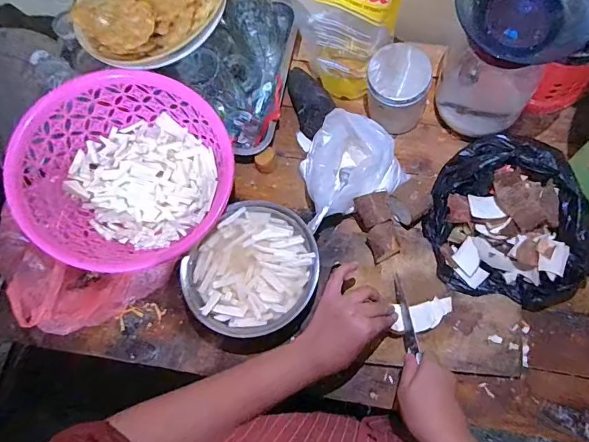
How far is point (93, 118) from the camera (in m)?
0.51
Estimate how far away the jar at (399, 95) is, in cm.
62.3
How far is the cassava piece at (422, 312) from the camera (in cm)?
56.3
